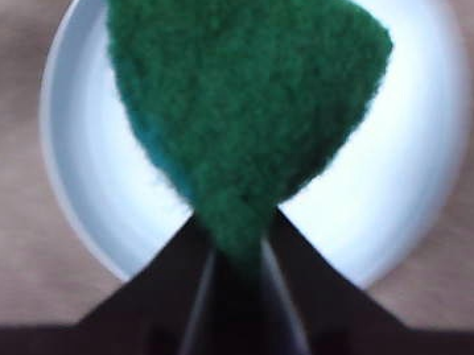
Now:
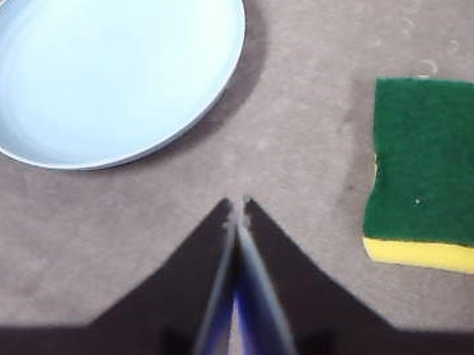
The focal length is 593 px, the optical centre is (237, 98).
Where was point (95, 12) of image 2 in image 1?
hidden
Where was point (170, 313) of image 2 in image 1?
on the gripper
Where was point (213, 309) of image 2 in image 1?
on the gripper
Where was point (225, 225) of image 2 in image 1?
on the gripper
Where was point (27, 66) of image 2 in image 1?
hidden
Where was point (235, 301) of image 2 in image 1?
on the gripper
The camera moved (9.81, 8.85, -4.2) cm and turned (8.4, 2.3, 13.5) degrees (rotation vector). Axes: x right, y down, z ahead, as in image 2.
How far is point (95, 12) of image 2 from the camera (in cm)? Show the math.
Same point in image 1: hidden, so can't triangulate
Estimated depth ≈ 45.7 cm
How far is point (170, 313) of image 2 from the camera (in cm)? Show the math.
Same point in image 1: it moves with the camera, so can't triangulate
Estimated depth ≈ 8.2 cm
